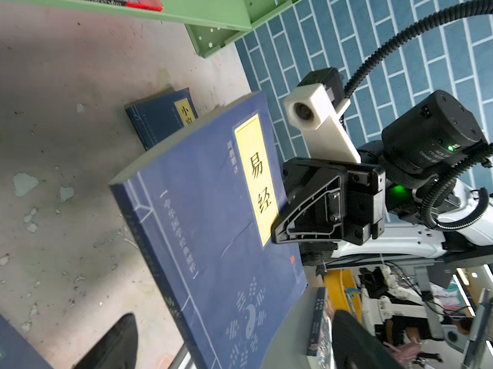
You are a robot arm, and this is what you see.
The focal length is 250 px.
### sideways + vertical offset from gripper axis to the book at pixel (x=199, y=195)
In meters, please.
It's 0.017 meters to the left and 0.020 meters up in the gripper's frame.

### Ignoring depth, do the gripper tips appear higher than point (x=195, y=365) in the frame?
Yes.

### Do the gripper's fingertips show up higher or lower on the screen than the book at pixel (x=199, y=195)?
In the photo, the gripper's fingertips appear lower than the book at pixel (x=199, y=195).

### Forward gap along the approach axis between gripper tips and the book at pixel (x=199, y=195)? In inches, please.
Looks like 2.1 inches.

